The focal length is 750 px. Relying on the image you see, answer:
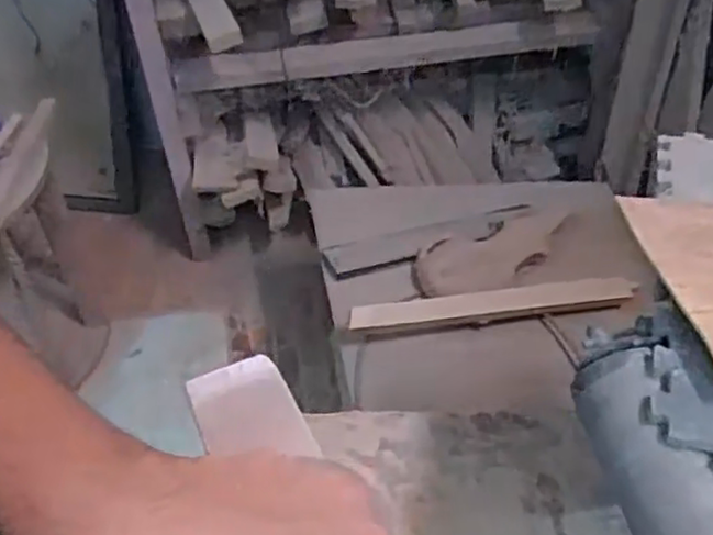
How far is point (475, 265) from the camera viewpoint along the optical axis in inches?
51.42

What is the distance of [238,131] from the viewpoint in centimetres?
150.0

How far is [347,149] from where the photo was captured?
163.9 cm

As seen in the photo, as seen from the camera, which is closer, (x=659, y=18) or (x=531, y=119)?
(x=659, y=18)

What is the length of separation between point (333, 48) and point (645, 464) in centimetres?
115.6

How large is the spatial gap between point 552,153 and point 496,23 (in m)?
0.37

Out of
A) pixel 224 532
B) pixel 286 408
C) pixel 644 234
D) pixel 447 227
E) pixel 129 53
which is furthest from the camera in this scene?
pixel 129 53

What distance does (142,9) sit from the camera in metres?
1.29

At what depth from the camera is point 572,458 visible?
2.273ft

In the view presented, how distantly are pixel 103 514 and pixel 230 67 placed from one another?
1302 millimetres

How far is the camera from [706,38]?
1.38 metres

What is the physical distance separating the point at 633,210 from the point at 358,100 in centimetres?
108.9

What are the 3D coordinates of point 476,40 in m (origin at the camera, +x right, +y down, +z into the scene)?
(0.236, -0.460, 1.492)

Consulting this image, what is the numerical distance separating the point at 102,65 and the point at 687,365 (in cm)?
162.5

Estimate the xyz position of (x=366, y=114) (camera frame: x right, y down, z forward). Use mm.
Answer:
(16, -322, 1547)

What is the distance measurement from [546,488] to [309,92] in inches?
40.11

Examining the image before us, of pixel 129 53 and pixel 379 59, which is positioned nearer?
pixel 379 59

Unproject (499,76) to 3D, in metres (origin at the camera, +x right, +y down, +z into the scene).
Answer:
(0.317, -0.436, 1.685)

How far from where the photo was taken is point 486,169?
1.77 meters

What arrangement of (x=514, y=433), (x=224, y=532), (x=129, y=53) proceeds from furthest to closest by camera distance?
(x=129, y=53) → (x=514, y=433) → (x=224, y=532)

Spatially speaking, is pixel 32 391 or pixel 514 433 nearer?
pixel 32 391

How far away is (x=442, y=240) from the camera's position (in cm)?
131.6

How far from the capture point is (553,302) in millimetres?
1254
